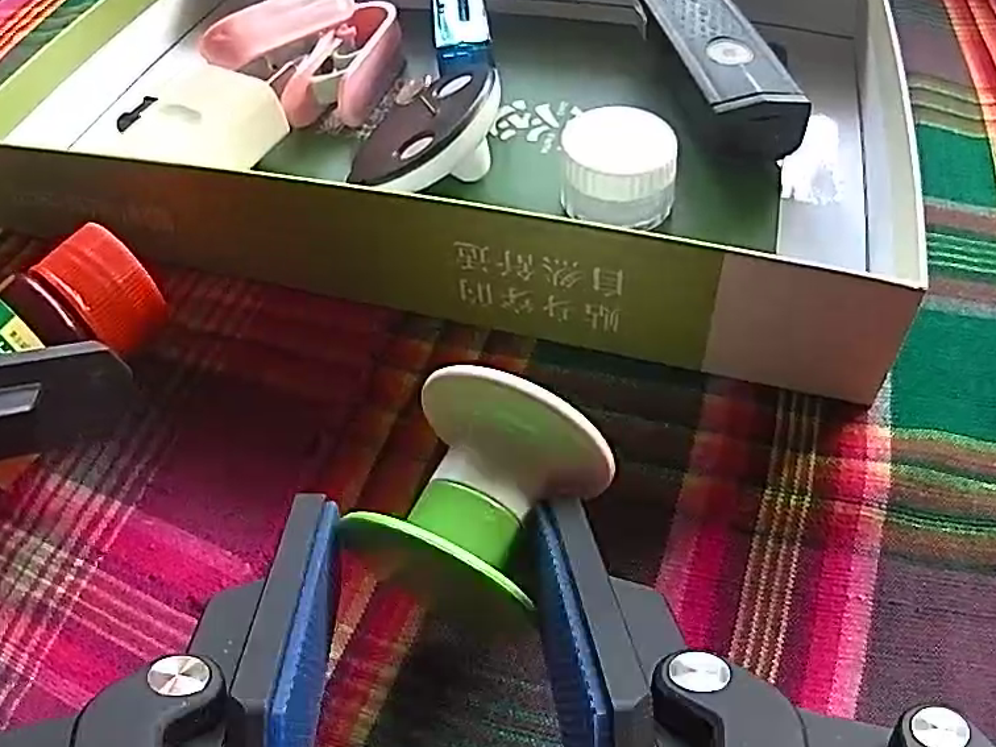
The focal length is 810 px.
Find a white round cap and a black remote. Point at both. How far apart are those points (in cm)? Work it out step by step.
White round cap: pixel (618, 154), depth ≈ 17.3 cm
Black remote: pixel (758, 112), depth ≈ 17.7 cm
Difference across the image ≈ 3.9 cm
Depth difference = 17.7 - 17.3 = 0.4 cm
Total distance = √(difference across the image² + depth difference²) = √(3.9² + 0.4²) = 3.9 cm
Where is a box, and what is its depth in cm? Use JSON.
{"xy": [787, 273], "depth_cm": 12.9}
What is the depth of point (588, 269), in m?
0.146
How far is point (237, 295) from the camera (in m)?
0.189
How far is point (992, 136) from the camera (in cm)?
19.4
